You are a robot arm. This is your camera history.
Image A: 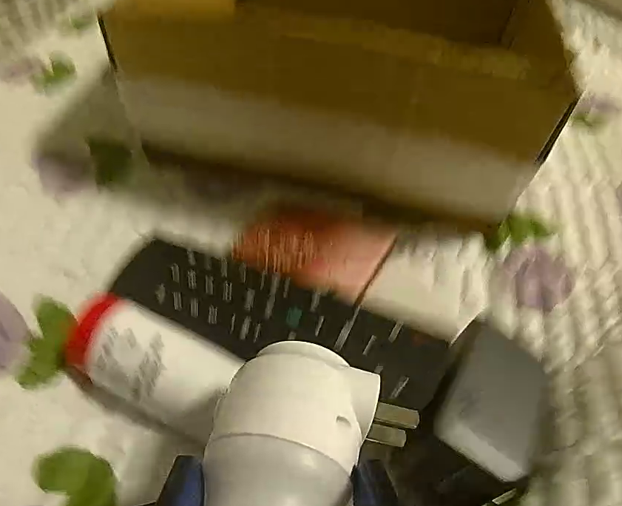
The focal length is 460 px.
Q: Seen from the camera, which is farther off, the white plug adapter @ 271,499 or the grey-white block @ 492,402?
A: I think the grey-white block.
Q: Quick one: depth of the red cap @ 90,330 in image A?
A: Maybe 16.4 cm.
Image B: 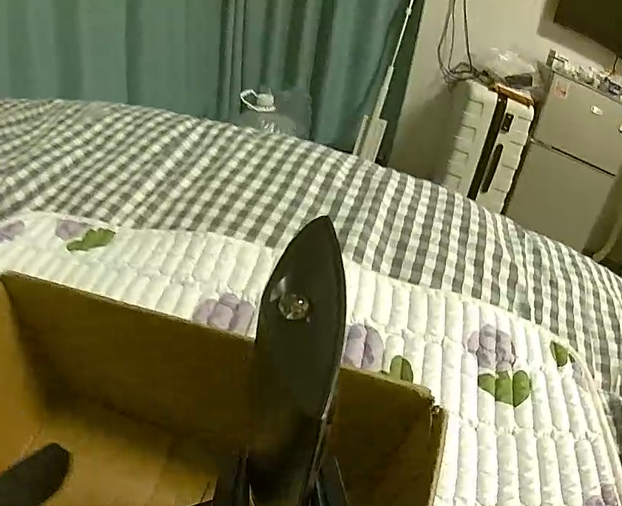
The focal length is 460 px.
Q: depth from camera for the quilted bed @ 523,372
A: The depth is 31.7 cm.
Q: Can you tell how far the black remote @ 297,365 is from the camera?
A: Depth: 7.0 cm.
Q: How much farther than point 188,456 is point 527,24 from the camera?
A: Something like 145.3 cm.
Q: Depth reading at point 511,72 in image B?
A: Around 156.2 cm.
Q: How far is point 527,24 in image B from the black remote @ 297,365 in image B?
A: Somewhere around 217.8 cm.
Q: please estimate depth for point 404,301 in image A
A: The depth is 21.1 cm.
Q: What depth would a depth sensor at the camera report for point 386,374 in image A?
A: Approximately 15.4 cm.
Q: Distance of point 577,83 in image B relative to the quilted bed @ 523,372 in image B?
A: Approximately 162.3 cm.
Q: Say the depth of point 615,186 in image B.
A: I'd estimate 177.7 cm.
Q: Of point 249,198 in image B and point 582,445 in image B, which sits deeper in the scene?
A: Point 249,198 in image B is the more distant one.
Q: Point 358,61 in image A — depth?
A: Point 358,61 in image A sits about 17.9 cm away.
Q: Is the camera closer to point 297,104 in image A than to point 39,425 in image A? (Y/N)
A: N
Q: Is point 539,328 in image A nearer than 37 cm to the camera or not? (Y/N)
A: Y
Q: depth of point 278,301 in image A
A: The depth is 18.2 cm.
